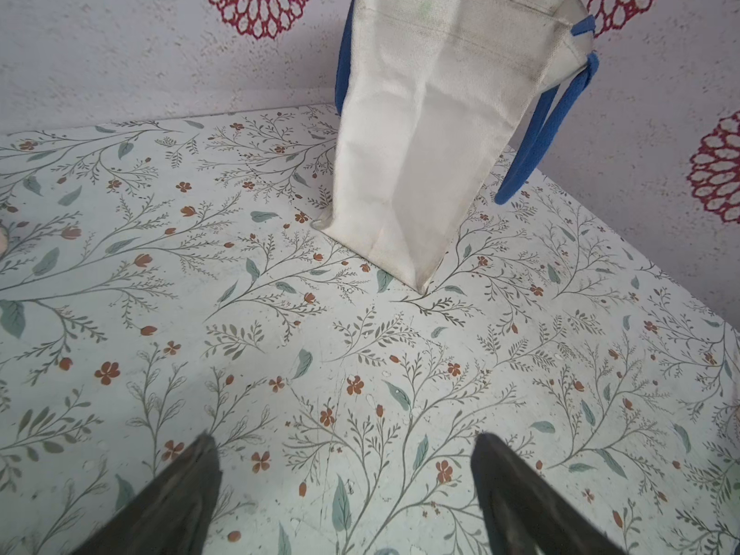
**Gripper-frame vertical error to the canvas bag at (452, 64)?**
11.3 centimeters up

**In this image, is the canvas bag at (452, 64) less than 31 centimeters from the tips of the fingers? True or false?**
True

